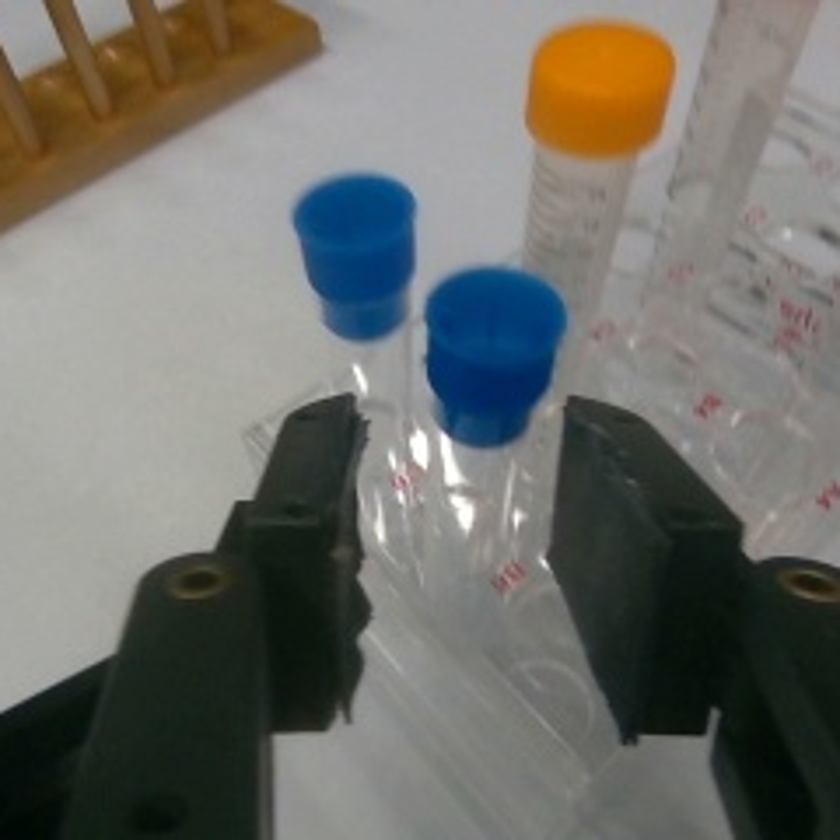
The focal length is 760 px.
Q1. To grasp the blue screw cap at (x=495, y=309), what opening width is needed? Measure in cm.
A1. Close to 1.4 cm.

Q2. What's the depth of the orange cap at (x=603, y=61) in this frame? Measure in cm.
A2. 10.8 cm, roughly.

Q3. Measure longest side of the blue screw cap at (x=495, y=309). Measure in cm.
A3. I'd say 2.0 cm.

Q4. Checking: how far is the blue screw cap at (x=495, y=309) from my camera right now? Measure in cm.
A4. Roughly 8.5 cm from the viewpoint.

